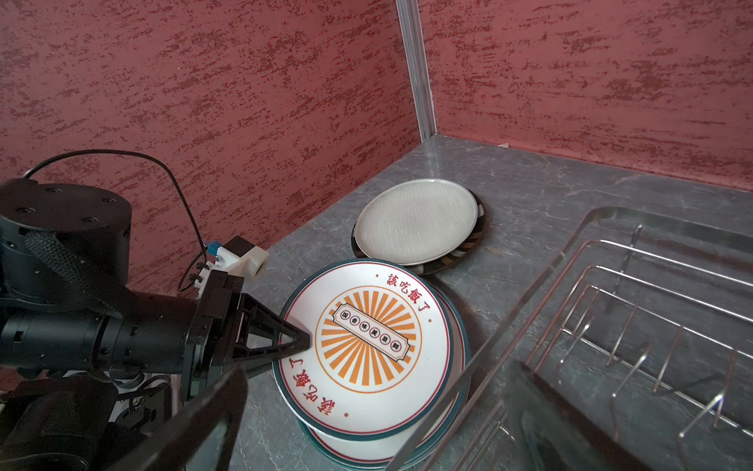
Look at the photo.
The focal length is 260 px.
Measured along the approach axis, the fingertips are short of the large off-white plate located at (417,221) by 35.3 centimeters.
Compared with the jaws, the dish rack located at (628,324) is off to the right.
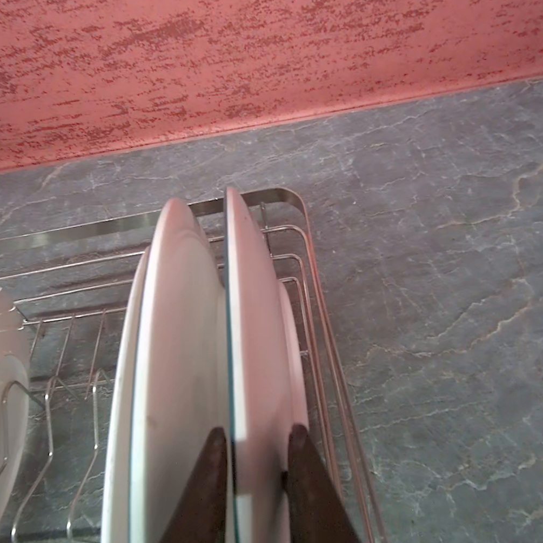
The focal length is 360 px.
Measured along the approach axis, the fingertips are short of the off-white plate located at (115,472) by 0.6 centimeters.
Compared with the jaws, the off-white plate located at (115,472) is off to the left.
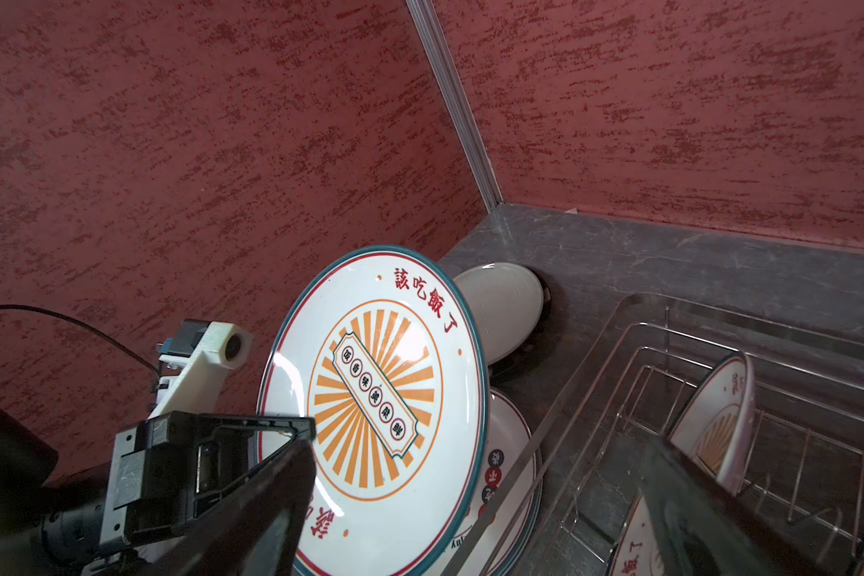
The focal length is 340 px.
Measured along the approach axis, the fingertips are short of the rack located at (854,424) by 13.1 centimeters.
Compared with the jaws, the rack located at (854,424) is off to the right.
